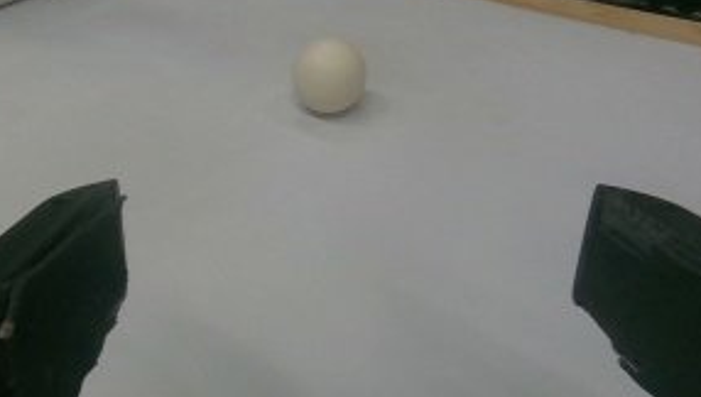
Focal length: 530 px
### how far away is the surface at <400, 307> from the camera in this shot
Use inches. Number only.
7.8

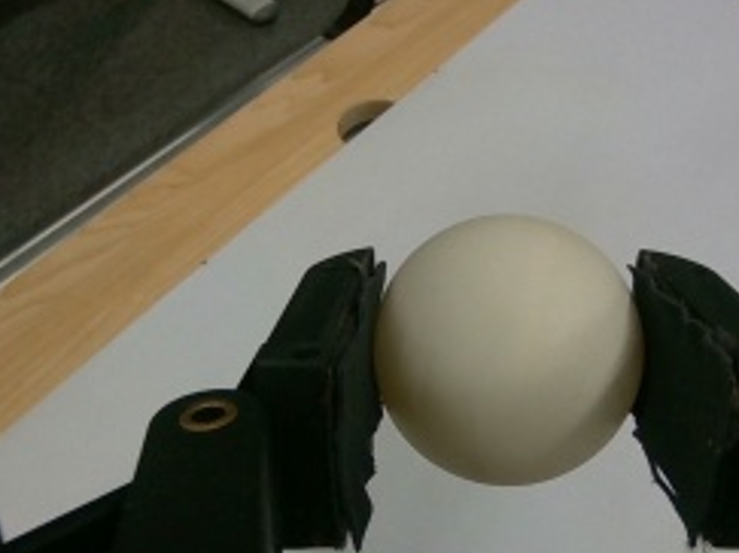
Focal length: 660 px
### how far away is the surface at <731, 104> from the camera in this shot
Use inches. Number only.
15.7

